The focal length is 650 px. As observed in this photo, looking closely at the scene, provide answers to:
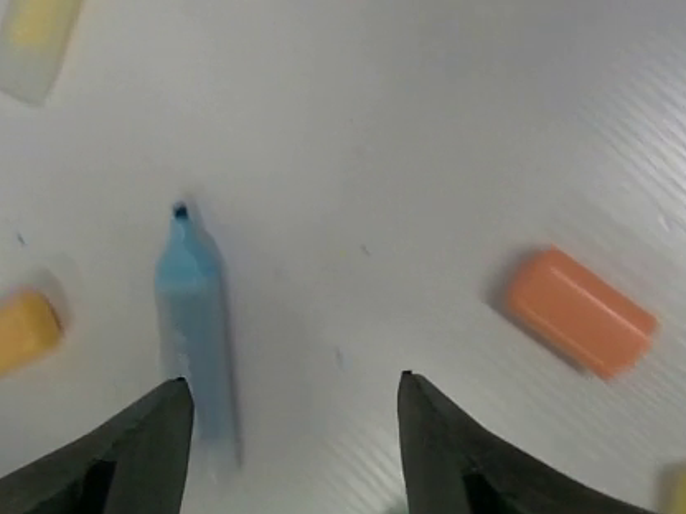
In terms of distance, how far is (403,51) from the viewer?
0.736ft

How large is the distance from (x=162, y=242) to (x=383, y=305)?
87 millimetres

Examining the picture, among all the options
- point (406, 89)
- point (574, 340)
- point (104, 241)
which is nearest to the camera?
point (574, 340)

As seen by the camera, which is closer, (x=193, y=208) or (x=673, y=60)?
(x=673, y=60)

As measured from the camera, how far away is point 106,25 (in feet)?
0.817

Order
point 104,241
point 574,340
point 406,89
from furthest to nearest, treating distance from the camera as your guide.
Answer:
point 104,241 > point 406,89 > point 574,340

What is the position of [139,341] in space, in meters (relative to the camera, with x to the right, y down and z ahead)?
(-0.079, 0.033, 0.248)

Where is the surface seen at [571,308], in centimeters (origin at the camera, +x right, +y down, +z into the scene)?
(6.8, 1.6, 19.7)

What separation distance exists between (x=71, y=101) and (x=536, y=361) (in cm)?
19.8

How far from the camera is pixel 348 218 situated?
0.752ft

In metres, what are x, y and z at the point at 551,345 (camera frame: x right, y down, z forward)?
(0.068, 0.029, 0.214)

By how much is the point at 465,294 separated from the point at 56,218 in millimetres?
161

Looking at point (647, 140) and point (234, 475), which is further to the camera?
point (234, 475)

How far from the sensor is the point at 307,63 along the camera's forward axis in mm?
232

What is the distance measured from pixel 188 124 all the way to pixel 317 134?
4.9 cm

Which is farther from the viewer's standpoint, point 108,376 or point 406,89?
point 108,376

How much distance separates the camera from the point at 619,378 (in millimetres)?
210

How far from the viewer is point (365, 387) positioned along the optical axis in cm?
22.8

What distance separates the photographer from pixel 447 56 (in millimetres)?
221

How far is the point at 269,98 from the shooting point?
23.5 centimetres

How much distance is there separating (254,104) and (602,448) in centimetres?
16.7

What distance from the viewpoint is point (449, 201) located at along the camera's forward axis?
22.1 centimetres

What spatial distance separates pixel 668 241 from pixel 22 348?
0.768 ft
